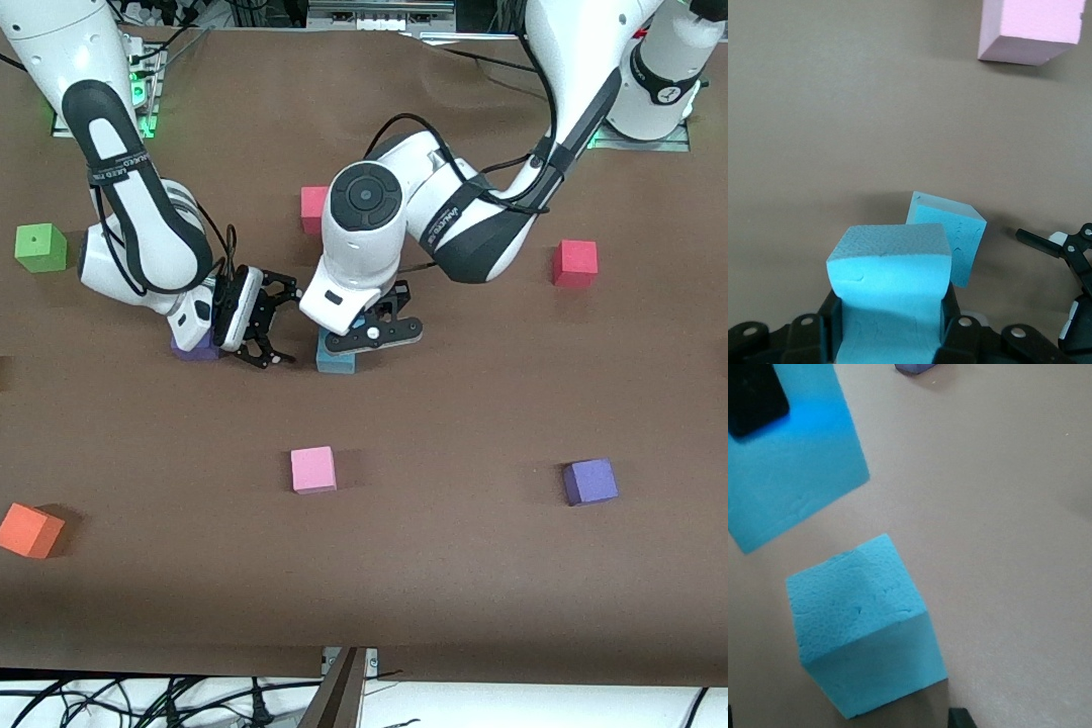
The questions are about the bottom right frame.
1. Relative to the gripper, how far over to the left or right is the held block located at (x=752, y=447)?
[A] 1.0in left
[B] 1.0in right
A
